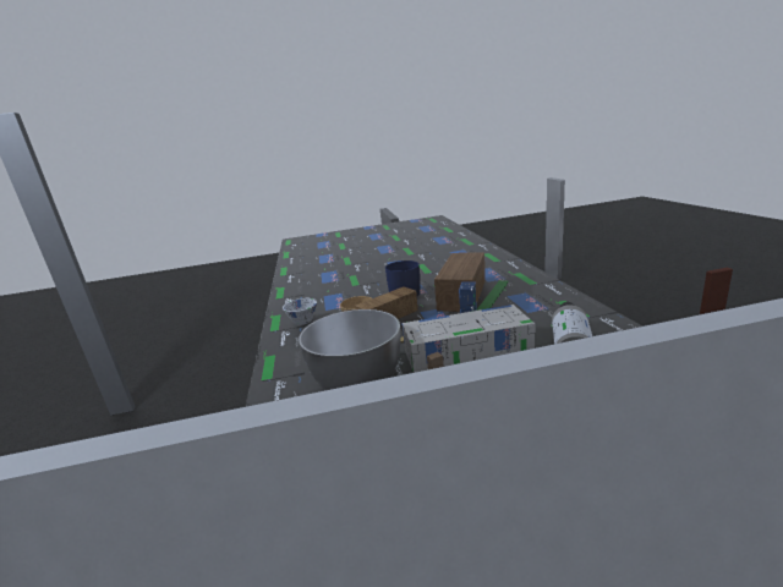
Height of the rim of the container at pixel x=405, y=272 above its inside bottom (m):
0.079
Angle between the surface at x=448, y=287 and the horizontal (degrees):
90
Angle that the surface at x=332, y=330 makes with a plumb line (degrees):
7
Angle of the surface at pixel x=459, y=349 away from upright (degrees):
0
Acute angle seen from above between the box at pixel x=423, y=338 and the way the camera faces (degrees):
84
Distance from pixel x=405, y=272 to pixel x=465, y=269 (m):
0.154
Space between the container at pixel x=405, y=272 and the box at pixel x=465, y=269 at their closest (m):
0.068
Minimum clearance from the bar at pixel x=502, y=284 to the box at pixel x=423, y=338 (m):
0.102
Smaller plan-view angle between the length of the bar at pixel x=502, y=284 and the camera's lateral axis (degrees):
62
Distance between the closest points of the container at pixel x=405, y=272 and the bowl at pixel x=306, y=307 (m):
0.197
